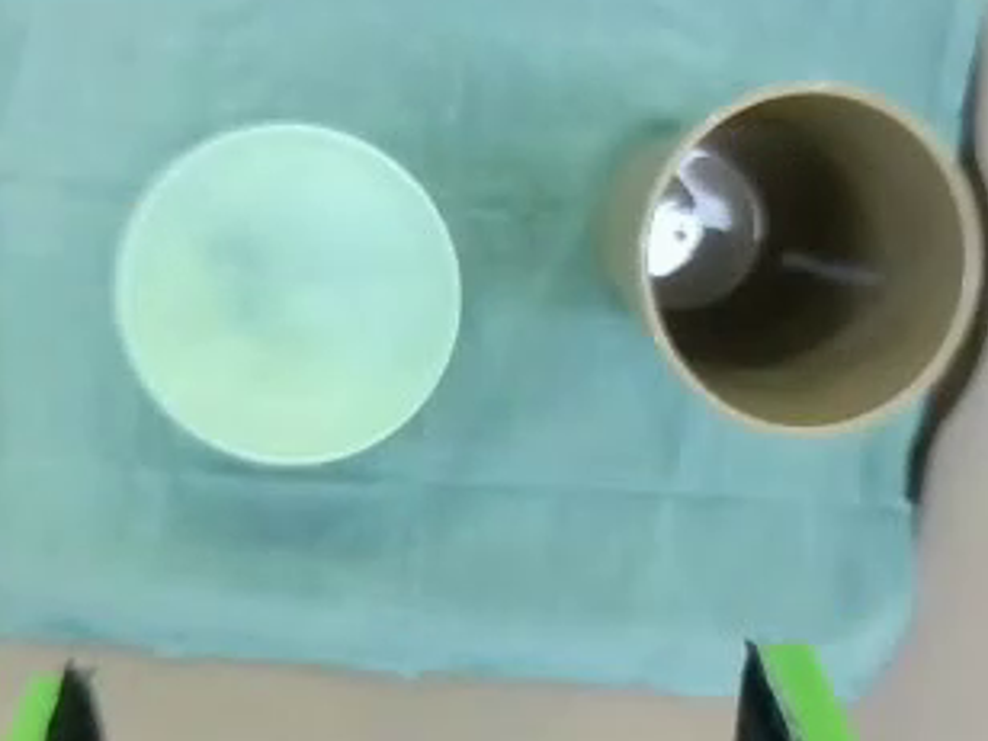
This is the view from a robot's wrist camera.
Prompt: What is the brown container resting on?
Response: A blue-green cloth.

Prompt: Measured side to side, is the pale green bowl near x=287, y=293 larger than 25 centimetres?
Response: No

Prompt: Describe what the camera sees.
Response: A pale green round object, like a bowl or lid, and a brown cup-shaped container sit on a blue-green cloth. The cloth lies on a beige surface. Two bright green and black gripper tips show at the bottom edge.

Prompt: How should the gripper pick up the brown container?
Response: Grip it by its rim or sides, keeping it upright.

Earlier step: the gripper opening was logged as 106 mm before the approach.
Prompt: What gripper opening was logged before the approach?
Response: 106 mm

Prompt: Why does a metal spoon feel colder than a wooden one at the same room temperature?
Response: Metal conducts heat away from your hand faster than wood does.

